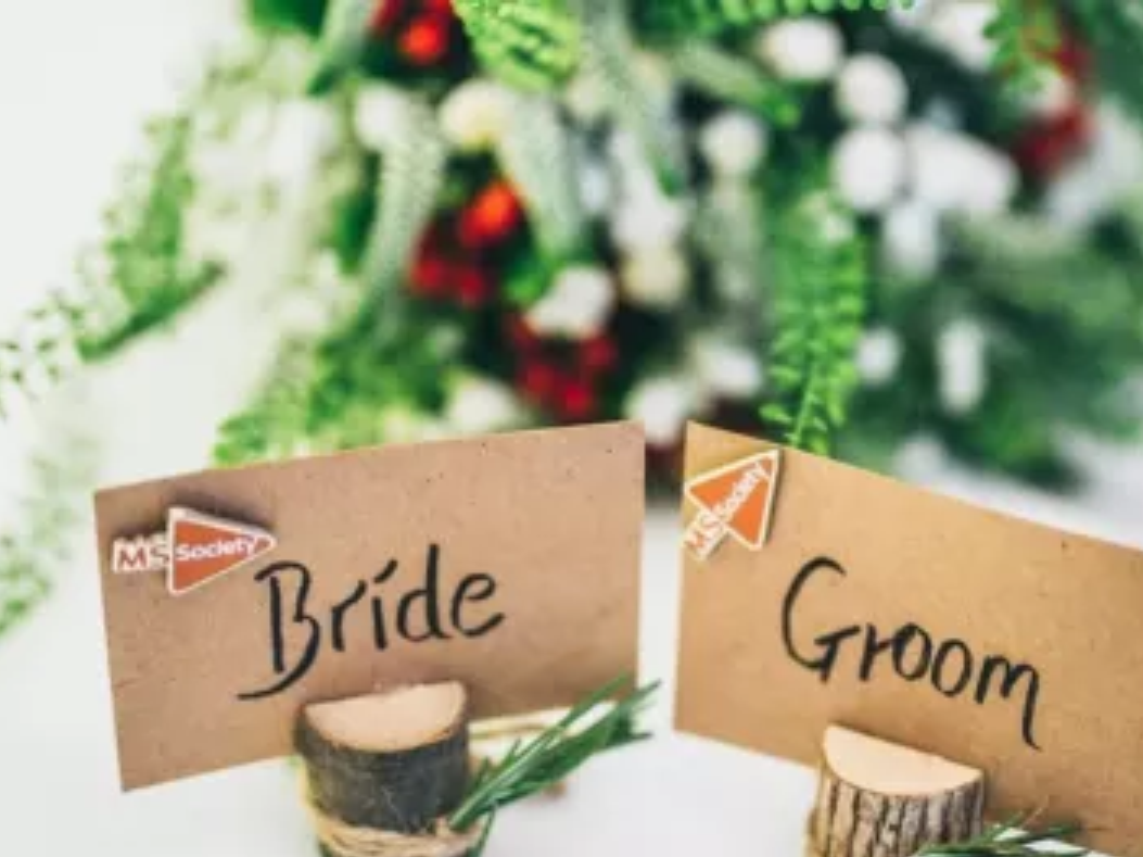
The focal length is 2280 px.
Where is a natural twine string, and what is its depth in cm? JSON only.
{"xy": [385, 839], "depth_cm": 36.5}
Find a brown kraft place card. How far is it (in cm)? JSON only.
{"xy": [363, 588], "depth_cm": 36.3}
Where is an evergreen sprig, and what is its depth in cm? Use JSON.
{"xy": [102, 275], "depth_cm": 44.7}
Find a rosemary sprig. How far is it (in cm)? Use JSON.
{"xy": [538, 777], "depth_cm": 37.0}
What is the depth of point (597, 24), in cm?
42.6
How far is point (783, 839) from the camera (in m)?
0.399
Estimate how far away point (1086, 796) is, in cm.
36.1
